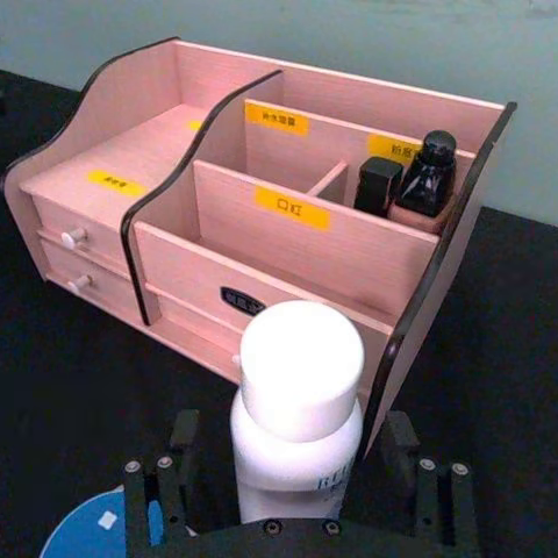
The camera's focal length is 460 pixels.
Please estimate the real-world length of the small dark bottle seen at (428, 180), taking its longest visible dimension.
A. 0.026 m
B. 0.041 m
B
